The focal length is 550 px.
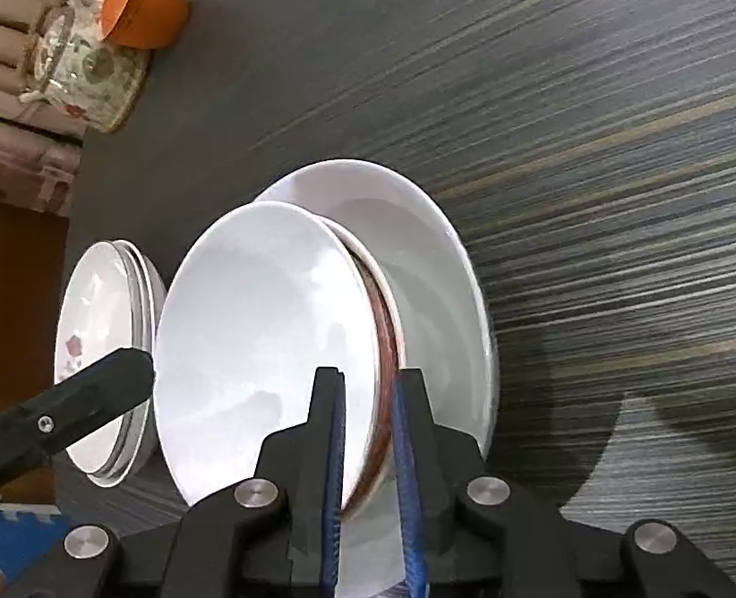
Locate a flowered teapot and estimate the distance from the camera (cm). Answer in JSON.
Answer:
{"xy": [86, 66], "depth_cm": 45.3}

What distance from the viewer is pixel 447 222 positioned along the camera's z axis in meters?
0.149

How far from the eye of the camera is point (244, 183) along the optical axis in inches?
12.99

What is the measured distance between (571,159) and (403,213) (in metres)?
0.073

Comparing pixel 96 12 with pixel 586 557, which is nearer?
pixel 586 557

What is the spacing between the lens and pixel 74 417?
15.0 cm

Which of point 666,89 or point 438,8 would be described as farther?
point 438,8

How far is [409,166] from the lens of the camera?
0.241 m

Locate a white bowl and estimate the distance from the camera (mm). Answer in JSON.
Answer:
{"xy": [256, 335], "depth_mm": 182}

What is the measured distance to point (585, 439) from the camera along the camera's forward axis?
6.75 inches

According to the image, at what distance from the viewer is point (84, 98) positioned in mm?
474

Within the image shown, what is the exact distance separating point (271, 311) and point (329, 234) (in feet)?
0.128

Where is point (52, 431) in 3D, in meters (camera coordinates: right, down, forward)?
(-0.095, 0.043, 0.145)

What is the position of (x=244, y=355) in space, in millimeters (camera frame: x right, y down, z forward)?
(-42, 20, 184)

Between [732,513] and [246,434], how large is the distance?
16.0 cm

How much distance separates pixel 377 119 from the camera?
258 mm

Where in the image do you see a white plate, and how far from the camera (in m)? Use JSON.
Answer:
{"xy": [435, 263], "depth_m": 0.151}

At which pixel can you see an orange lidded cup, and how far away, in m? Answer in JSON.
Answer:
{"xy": [144, 8], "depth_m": 0.408}

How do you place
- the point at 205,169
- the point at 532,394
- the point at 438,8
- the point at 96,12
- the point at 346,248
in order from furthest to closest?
1. the point at 96,12
2. the point at 205,169
3. the point at 438,8
4. the point at 532,394
5. the point at 346,248

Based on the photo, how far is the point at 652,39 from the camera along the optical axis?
0.167m

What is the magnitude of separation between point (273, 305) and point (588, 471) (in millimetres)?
119
